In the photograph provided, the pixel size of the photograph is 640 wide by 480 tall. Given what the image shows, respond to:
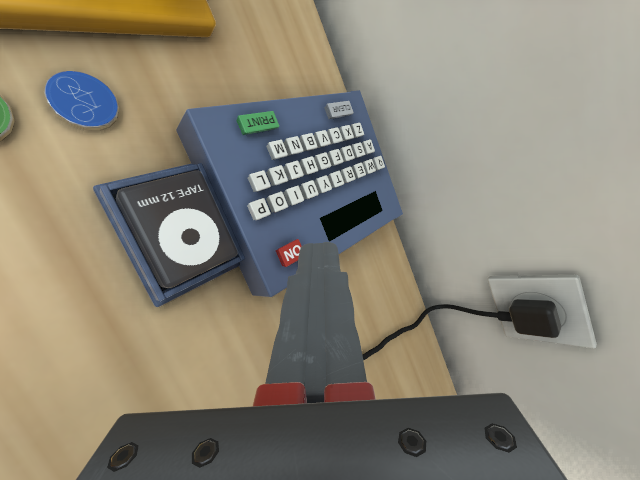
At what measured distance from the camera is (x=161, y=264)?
18.0 cm

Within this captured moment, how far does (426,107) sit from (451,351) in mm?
354

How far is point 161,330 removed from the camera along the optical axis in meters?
0.20

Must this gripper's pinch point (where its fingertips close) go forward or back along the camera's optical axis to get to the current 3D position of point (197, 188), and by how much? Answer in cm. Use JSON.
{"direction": "forward", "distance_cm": 3.2}

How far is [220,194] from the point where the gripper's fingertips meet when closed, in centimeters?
9.6

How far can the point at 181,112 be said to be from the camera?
22.8cm

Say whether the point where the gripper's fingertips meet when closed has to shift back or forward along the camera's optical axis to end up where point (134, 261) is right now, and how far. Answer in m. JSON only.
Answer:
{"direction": "forward", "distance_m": 0.022}

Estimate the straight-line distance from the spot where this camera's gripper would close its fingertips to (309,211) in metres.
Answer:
0.09

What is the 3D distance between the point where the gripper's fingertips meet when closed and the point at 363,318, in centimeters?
18.8

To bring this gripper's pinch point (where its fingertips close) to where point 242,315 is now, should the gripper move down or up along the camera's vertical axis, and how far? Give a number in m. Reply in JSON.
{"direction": "down", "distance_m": 0.055}

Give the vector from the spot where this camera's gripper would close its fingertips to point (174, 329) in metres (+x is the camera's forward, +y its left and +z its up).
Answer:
(0.039, 0.107, -0.056)

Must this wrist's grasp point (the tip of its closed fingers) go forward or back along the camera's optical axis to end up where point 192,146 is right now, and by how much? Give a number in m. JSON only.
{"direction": "forward", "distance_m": 0.045}

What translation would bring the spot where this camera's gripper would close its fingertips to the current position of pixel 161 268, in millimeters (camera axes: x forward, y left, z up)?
(12, 101, -9)

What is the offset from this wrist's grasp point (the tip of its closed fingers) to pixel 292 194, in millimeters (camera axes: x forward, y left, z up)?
(67, 23, 47)

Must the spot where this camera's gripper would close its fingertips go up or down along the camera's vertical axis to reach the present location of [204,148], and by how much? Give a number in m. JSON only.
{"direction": "up", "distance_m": 0.075}

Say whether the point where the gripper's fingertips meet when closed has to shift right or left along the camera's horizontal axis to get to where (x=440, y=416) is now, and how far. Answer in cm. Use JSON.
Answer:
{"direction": "right", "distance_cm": 2.3}

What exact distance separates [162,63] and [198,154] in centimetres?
8.4

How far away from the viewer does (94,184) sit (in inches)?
7.40

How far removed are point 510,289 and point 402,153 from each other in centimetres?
20.7

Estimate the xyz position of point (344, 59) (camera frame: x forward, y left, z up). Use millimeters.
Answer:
(366, -32, 234)
